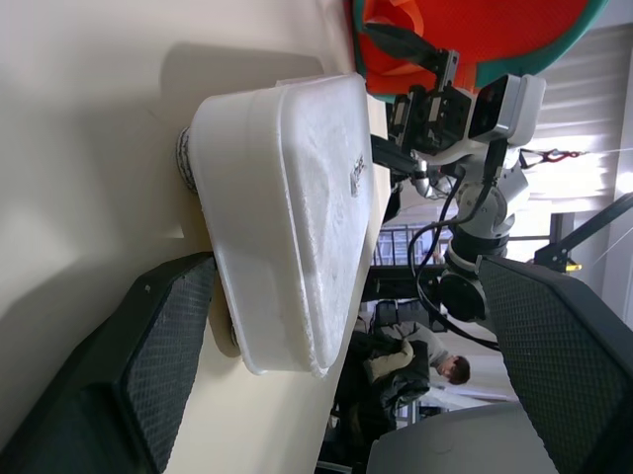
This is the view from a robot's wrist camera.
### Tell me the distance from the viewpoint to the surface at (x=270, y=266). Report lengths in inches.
Approx. 3.7in.

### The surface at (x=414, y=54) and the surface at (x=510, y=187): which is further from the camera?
The surface at (x=510, y=187).

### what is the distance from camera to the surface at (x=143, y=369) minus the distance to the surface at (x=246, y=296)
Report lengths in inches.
Approx. -1.6in.

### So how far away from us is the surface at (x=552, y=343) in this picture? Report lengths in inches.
Approx. 2.7in.

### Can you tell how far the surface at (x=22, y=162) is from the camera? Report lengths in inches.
Approx. 2.5in.

